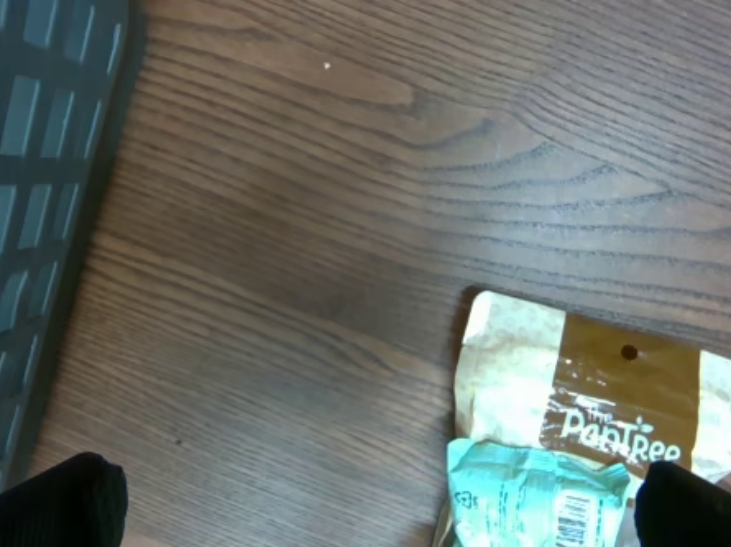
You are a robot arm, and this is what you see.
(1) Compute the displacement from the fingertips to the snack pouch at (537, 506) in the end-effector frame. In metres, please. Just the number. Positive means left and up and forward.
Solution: (-0.073, -0.115, 0.100)
